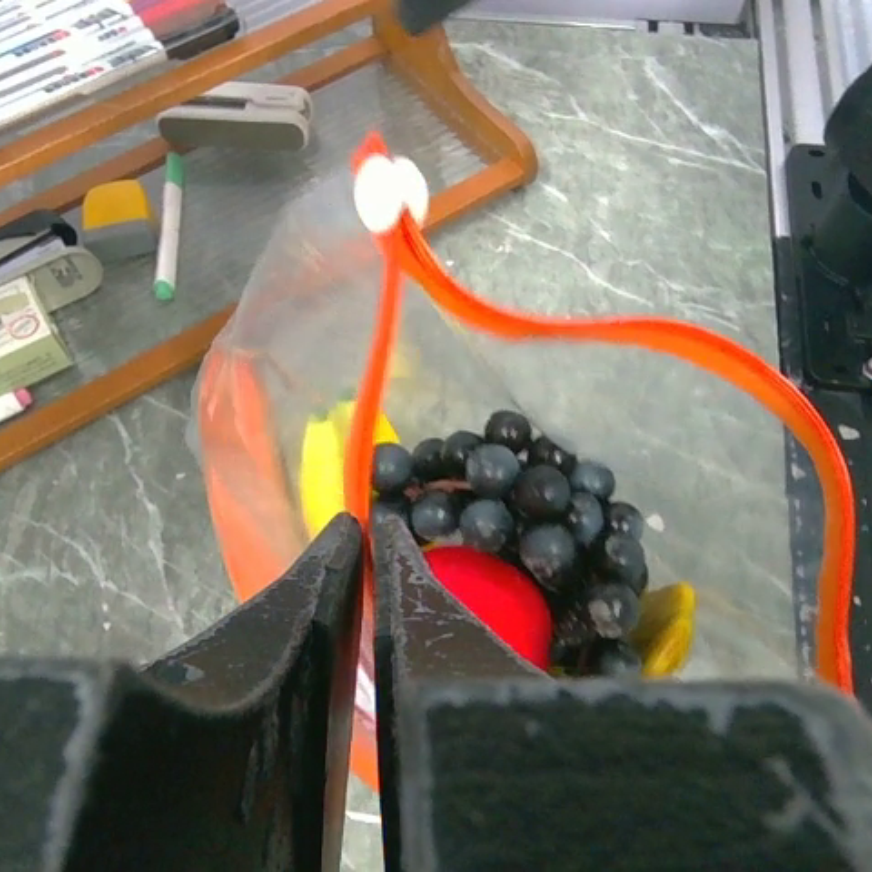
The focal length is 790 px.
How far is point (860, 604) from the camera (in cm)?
40.6
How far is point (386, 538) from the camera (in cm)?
12.8
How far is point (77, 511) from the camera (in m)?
0.455
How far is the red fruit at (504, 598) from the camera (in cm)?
25.2
